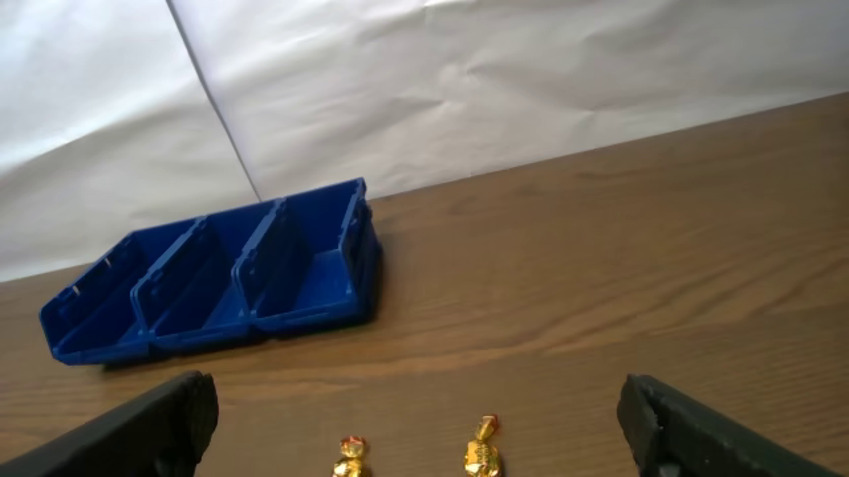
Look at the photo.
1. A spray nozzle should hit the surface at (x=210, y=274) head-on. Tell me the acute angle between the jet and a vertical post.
89°
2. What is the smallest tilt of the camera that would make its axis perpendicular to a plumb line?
29°
